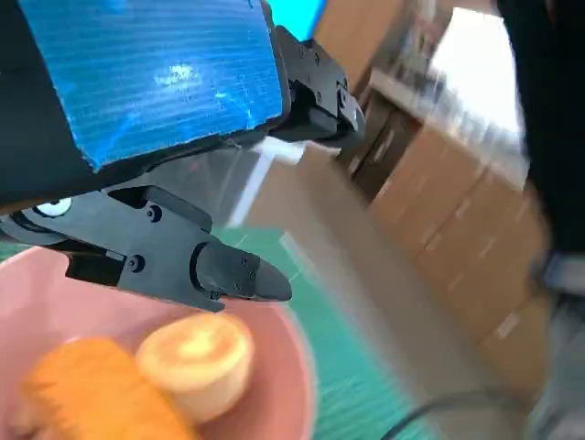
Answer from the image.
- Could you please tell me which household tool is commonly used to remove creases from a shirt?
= A clothes iron
- Where along the depth axis is the round bread at pixel 196,360, counting from the camera? Give it in m. Digits only.
= 0.24
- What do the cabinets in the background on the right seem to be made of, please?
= Wood
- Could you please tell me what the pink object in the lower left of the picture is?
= A bowl
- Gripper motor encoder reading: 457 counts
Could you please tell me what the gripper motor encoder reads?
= 457 counts
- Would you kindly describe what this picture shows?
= A dark robotic gripper with blue tape on it is held over a pink bowl containing a round pale bread-like item and an orange item, with a green surface and blurry brown cabinets beyond.
